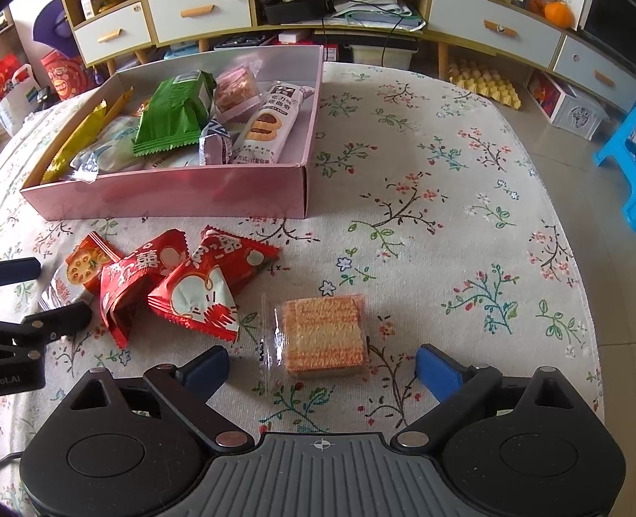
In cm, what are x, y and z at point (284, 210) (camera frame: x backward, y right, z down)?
(-19.0, -2.1, -3.0)

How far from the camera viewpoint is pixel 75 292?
0.157m

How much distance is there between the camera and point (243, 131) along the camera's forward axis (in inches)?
8.25

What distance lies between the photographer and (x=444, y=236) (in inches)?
7.35

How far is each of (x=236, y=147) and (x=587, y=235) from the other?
2.833ft

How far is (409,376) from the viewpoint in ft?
0.469

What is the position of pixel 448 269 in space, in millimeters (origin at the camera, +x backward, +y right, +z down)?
(-173, 78, 6)

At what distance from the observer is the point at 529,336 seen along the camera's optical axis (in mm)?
147

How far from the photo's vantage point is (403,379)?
14.3 centimetres

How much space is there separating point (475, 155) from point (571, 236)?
61.5 centimetres

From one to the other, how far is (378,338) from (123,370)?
145mm

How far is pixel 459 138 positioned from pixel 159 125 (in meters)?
0.246

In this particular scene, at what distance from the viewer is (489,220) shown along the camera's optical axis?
0.635 ft

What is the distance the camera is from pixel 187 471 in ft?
0.142

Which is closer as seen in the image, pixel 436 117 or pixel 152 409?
pixel 152 409

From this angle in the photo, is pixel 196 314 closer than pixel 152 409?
No

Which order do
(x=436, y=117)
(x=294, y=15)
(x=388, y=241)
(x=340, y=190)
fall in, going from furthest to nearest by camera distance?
(x=294, y=15), (x=436, y=117), (x=340, y=190), (x=388, y=241)

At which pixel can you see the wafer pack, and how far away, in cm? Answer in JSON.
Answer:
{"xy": [320, 336], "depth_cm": 13.5}
